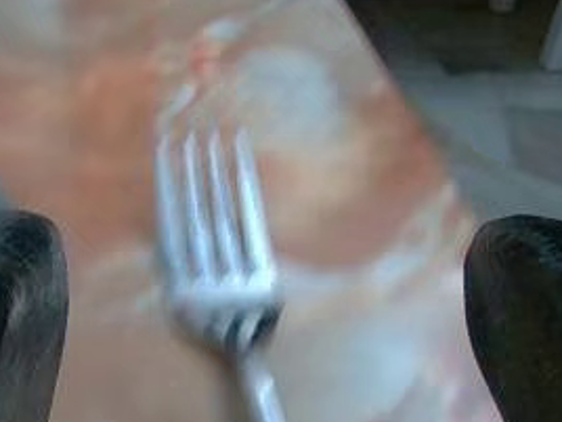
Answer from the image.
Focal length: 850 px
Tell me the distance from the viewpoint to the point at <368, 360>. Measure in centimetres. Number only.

16.1

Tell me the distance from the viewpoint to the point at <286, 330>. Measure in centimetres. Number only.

16.4

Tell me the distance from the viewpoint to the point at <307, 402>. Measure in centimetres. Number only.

15.0

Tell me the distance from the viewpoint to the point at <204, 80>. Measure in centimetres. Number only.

24.3

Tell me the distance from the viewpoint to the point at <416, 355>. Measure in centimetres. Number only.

16.4

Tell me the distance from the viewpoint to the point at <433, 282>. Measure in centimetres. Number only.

18.2

